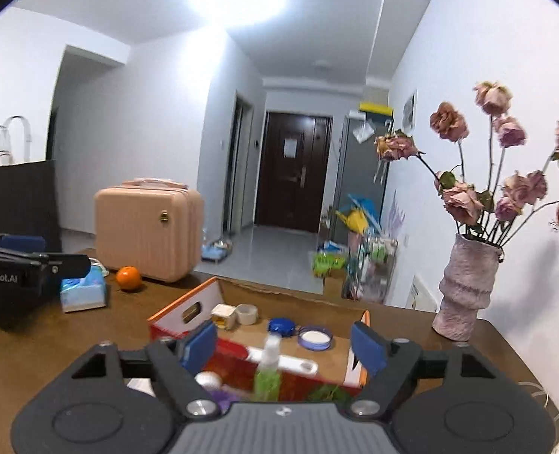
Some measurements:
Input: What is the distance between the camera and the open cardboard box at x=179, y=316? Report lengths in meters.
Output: 0.453
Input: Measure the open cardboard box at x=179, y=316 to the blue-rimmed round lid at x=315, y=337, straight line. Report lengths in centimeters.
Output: 25.6
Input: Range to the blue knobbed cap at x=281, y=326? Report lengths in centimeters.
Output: 51.8
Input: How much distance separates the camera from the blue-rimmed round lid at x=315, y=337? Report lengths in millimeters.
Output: 498
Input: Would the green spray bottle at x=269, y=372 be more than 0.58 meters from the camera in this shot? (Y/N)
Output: N
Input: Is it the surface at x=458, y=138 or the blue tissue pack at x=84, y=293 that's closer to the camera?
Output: surface at x=458, y=138
